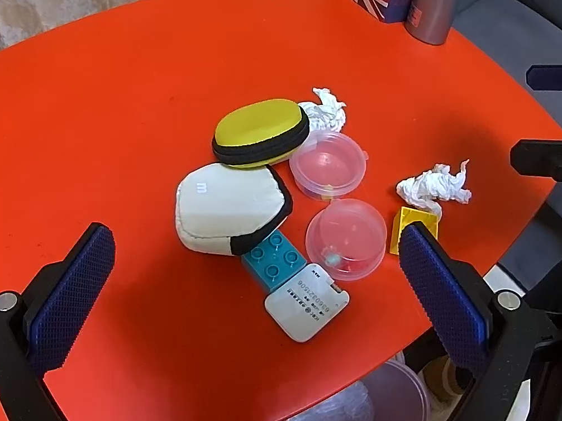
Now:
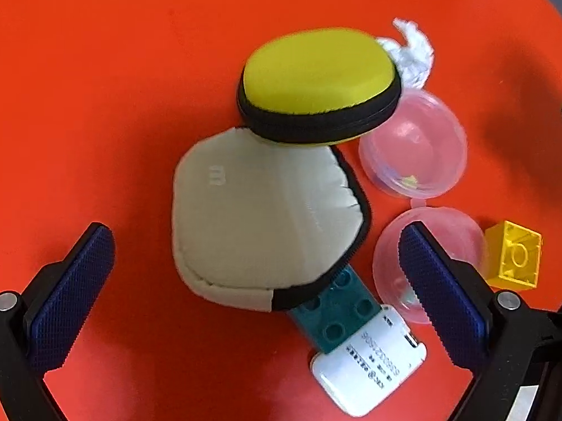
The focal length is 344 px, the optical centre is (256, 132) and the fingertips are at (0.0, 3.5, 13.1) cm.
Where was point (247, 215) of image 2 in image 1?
[218, 204]
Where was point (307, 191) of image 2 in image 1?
[253, 191]
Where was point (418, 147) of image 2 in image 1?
[333, 168]
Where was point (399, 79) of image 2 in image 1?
[307, 122]
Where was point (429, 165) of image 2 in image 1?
[340, 177]
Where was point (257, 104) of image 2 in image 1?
[219, 143]
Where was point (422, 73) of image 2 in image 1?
[334, 120]
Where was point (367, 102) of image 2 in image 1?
[283, 137]
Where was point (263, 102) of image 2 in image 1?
[222, 141]
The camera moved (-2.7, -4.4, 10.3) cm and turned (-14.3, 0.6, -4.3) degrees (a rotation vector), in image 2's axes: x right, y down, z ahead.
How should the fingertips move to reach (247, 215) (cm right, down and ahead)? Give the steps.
Same point in image 1: (218, 204)
Lens distortion: small
Corrected for the turn = (218, 204) rotated by (14.3, -0.6, 4.3) degrees = (213, 114)
Shift in y = 114 - 215 = -101 px
Pixels from centre = 114 - 132 = -18 px
Depth = (focal length * move down - pixels from centre * move ahead) / shift = (344 * (-4.4) - (-18) * 10.3) / (-101) = (-1513.6 - (-185.4)) / (-101) = -1328.2 / (-101) = 13.2 cm
Right of the camera = (x - centre x) * depth / focal length = (247 - 256) * 13.2 / 344 = -0.3 cm
Down from the camera = (y - centre y) * depth / focal length = (215 - 132) * 13.2 / 344 = 3.2 cm
From the fingertips = (right, down, depth) - fingertips = (-0.3, 3.2, 13.2) - (0.0, 3.5, 13.1) = (-0.3, -0.3, 0.1) cm
Between the fingers? yes
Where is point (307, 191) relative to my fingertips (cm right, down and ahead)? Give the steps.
Same point in image 1: (253, 191)
Lens distortion: small
Corrected for the turn = (253, 191) rotated by (14.3, -0.6, 4.3) degrees = (248, 104)
Shift in y = 104 - 191 = -87 px
Pixels from centre = 104 - 132 = -28 px
Depth = (focal length * move down - pixels from centre * move ahead) / shift = (344 * (-4.4) - (-28) * 10.3) / (-87) = (-1513.6 - (-288.4)) / (-87) = -1225.2 / (-87) = 14.1 cm
Right of the camera = (x - centre x) * depth / focal length = (307 - 256) * 14.1 / 344 = 2.1 cm
Down from the camera = (y - centre y) * depth / focal length = (191 - 132) * 14.1 / 344 = 2.4 cm
From the fingertips = (right, down, depth) - fingertips = (2.1, 2.4, 14.1) - (0.0, 3.5, 13.1) = (2.1, -1.1, 1.0) cm
Between the fingers? maybe
